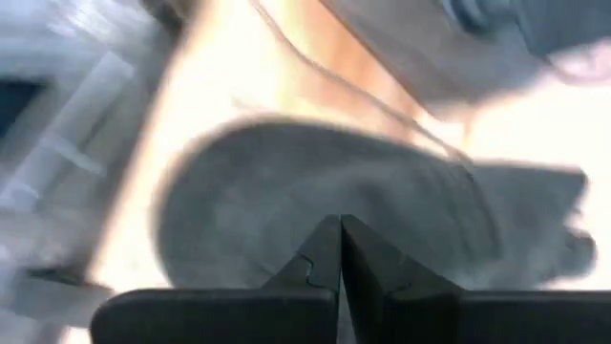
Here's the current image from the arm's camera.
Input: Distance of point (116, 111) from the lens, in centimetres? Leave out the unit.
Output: 20.7
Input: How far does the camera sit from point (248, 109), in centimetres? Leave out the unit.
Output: 21.7
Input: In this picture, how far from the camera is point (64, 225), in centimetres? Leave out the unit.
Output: 19.4
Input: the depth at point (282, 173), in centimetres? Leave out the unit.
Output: 21.2
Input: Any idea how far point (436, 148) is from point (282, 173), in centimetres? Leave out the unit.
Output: 11.7
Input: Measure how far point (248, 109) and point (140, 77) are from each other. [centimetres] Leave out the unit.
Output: 7.7
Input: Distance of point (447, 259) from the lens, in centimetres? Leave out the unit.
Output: 21.6
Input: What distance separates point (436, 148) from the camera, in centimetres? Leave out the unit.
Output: 22.8
